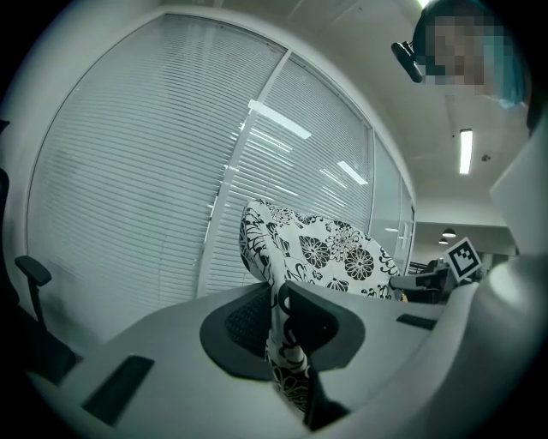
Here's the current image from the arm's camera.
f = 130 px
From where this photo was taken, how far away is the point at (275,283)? Estimated at 9.6 centimetres.
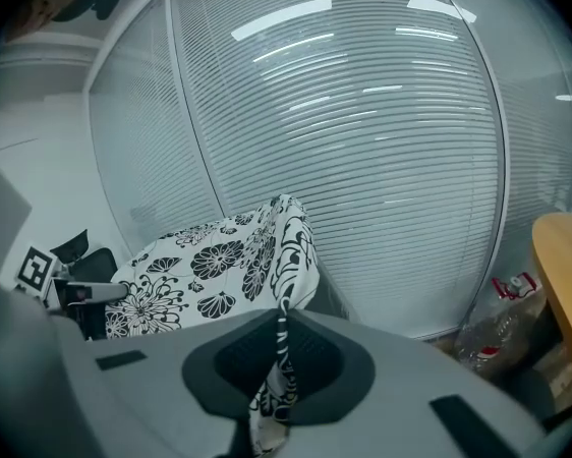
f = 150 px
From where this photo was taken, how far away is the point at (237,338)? Estimated at 6.6 centimetres.
